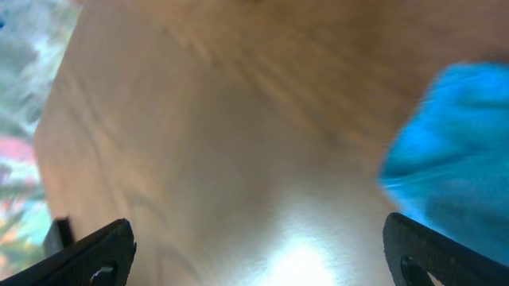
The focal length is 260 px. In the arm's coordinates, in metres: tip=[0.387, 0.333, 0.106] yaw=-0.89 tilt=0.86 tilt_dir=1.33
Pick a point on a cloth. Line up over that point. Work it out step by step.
Cloth: pixel (444, 177)
Going straight down, the gripper lands at: (342, 219)
Error right in the image ≈ 0.062 m
Error up in the image ≈ 0.027 m
Image right, in the arm's axes = (cos(yaw), sin(yaw)) = (cos(-0.89), sin(-0.89)) = (0.629, -0.777)
Image up, in the arm's axes = (-sin(yaw), cos(yaw)) = (0.777, 0.629)
Move = error right * image right + error up * image up = 0.062 * (0.629, -0.777) + 0.027 * (0.777, 0.629) = (0.060, -0.031) m
New position = tip + move = (0.387, 0.333) + (0.060, -0.031) = (0.447, 0.302) m
Distance to move = sqrt(0.060^2 + (-0.031)^2) = 0.068 m
Lined up before the move (within 0.02 m)? 0.068 >= 0.02, so no
